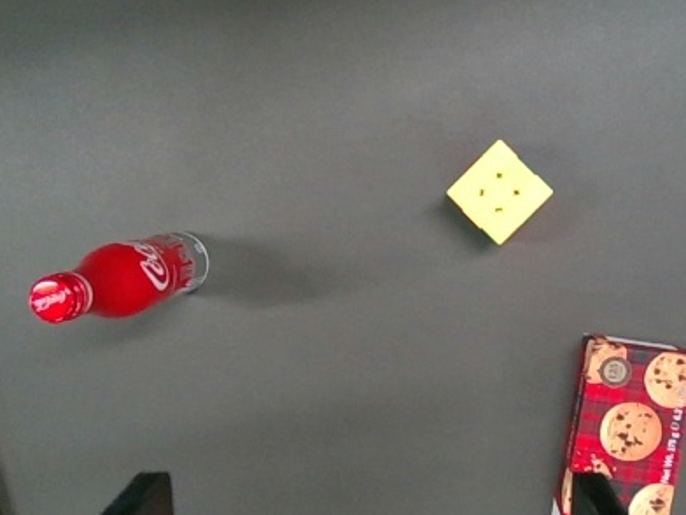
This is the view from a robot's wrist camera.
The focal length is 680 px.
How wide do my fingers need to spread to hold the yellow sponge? roughly 5.6 cm
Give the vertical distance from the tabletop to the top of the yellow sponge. Its top is 5.7 cm up.
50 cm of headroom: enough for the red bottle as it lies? yes
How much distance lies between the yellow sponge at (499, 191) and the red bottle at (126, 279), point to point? Best guess: 26.7 cm.
